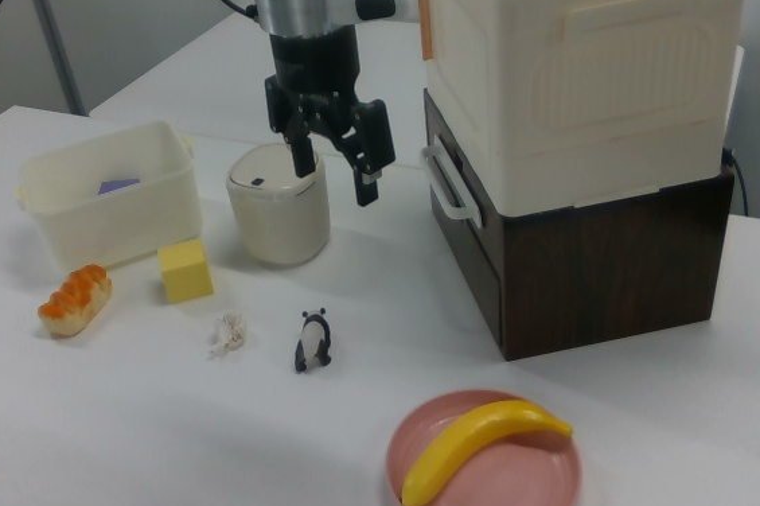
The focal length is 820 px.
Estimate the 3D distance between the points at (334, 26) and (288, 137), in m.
0.145
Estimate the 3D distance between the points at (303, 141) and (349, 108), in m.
0.103
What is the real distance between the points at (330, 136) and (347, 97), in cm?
4.1
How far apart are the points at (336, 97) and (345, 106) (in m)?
0.011
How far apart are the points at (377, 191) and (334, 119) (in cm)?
7.9
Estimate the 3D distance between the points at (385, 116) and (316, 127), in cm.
7.7
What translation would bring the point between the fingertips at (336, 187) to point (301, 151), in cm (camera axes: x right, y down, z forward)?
-3.4, -3.6, 1.3
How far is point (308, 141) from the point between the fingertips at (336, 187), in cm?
5.5
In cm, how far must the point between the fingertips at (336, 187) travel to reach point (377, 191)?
5.6
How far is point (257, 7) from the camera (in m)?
0.676
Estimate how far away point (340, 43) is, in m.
0.678
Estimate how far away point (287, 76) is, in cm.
69.5
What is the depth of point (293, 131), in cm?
76.5
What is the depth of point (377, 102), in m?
0.692
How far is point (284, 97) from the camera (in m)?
0.775
